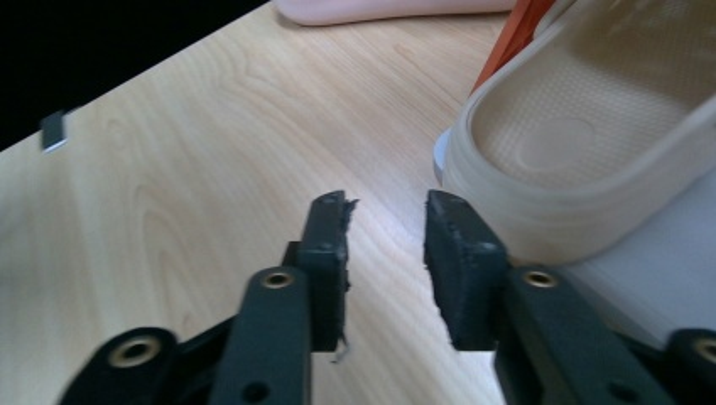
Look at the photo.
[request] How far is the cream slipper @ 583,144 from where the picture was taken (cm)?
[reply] About 16.0cm
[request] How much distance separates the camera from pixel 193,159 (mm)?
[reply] About 270mm
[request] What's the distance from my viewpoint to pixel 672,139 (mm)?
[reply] About 126mm
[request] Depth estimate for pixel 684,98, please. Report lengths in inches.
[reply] About 6.4in
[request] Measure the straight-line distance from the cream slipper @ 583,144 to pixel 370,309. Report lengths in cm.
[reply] About 12.4cm
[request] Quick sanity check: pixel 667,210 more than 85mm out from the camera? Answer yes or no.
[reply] Yes
